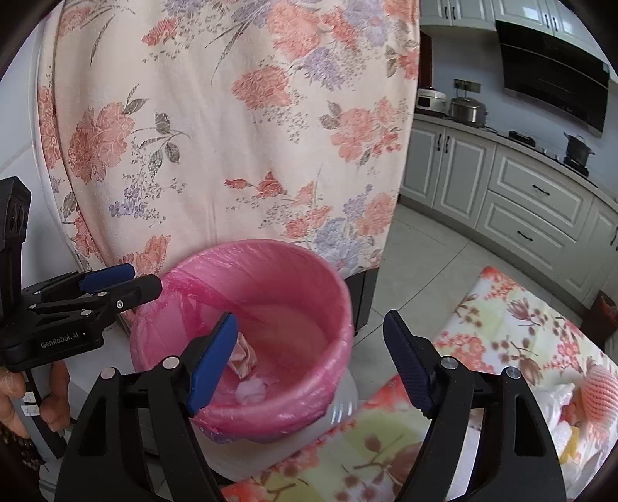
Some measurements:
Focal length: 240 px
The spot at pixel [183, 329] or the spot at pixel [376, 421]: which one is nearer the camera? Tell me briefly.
the spot at pixel [376, 421]
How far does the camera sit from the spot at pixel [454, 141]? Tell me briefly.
I'd say 127 cm.
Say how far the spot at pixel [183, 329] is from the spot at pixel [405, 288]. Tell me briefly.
About 112 cm, straight-line.
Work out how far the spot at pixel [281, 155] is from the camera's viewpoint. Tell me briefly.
I'd estimate 34 cm.
